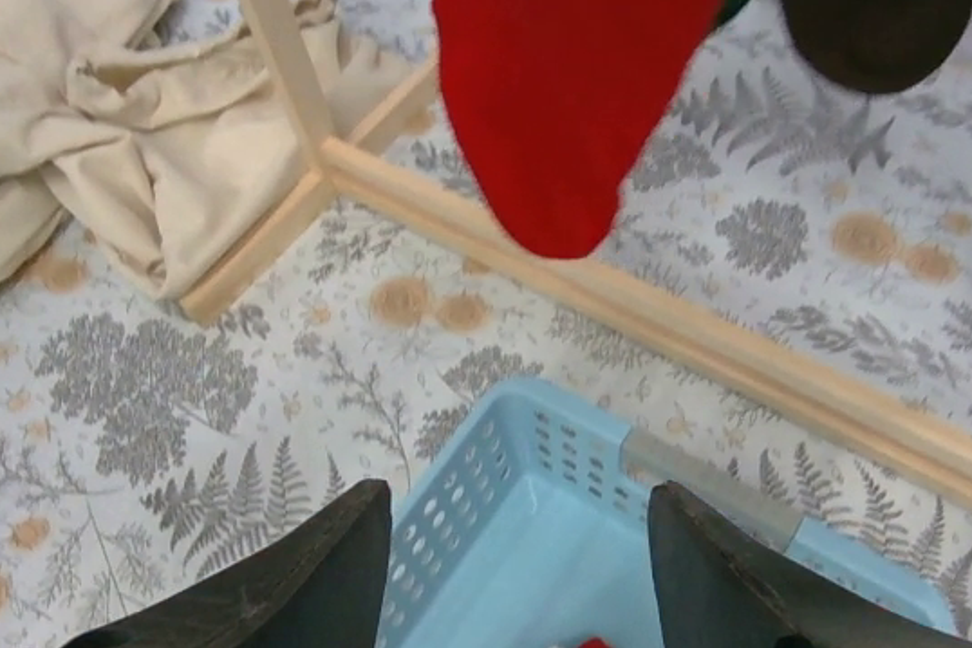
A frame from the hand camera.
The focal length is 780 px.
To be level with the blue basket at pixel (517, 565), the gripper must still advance 11.0 cm.
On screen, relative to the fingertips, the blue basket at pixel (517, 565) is lower.
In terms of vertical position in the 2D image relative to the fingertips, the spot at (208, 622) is further down.
